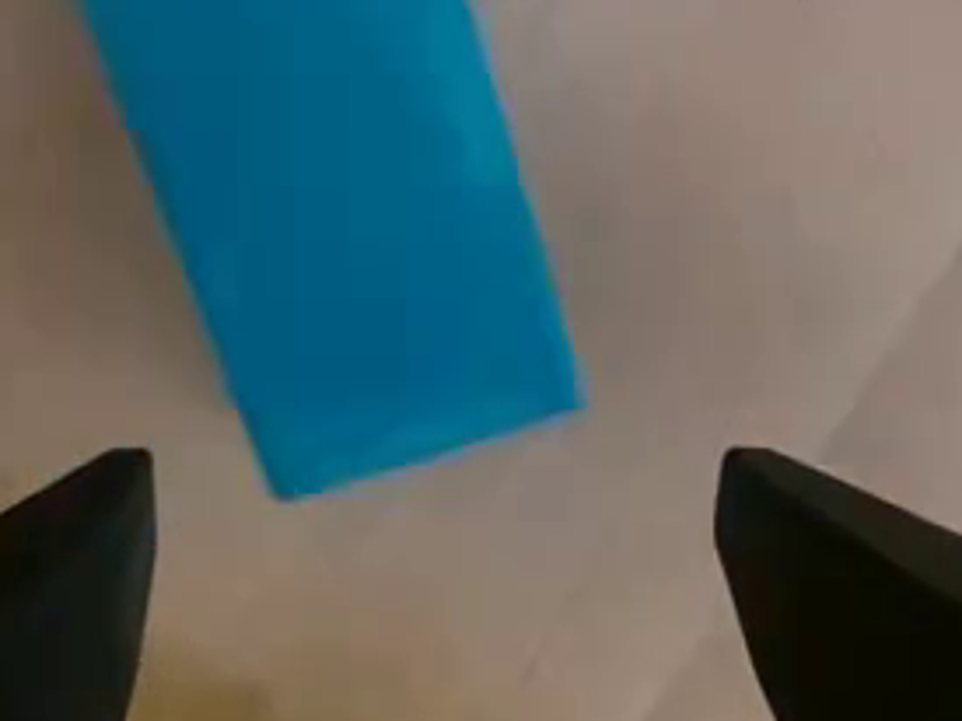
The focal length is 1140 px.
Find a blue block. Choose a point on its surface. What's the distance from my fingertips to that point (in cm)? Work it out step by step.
Where the fingertips would meet: pixel (454, 497), depth ~ 10.9 cm
Blue block: pixel (323, 201), depth ~ 11.1 cm
Ahead = object depth - fingertip depth = 11.1 - 10.9 = 0.2 cm
Right of the fingertips ~ -1.3 cm
Down from the fingertips ~ -2.8 cm
Distance = sqrt(ahead**2 + right**2 + down**2) = sqrt(0.2**2 + (-1.3)**2 + (-2.8)**2) = 3.1 cm
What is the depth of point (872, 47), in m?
0.127
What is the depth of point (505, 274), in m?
0.115
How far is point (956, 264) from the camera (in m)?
0.135
